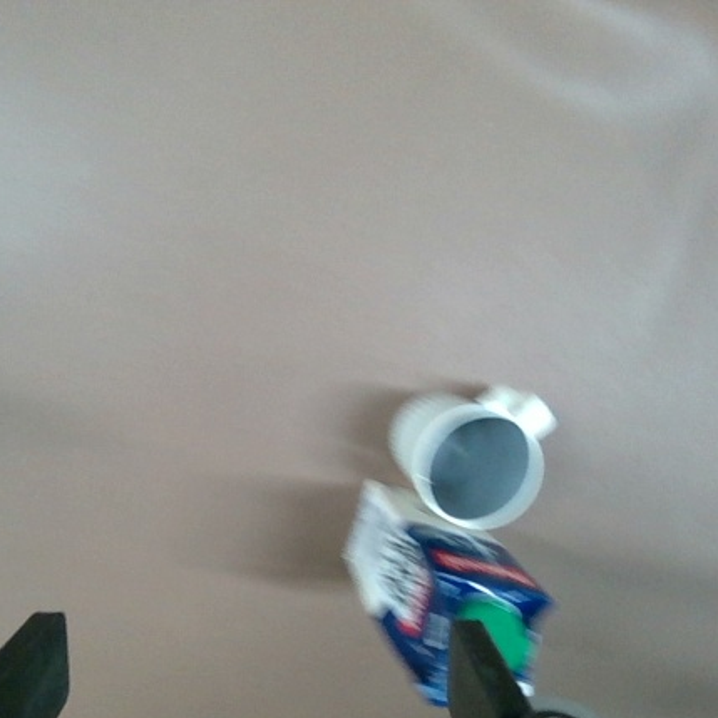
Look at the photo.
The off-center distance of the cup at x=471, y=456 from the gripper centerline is 146 millimeters to the right.
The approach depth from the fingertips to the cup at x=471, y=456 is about 354 millimeters.
